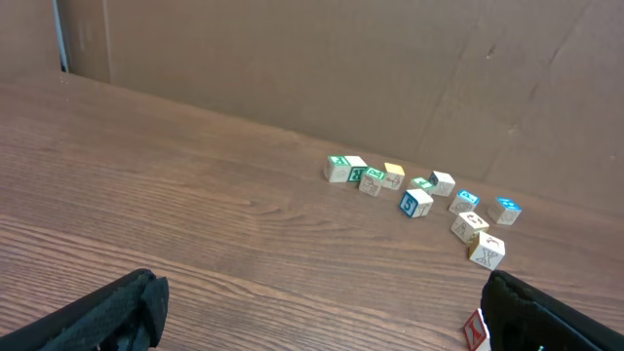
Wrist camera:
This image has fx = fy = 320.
Range to the ball block at (503, 211) (centimetres)?

48.9

Range to the white cube at (486, 252) (centimetres)?

38.8

the ball block at (503, 211), width
Give it in centimetres.

3.8

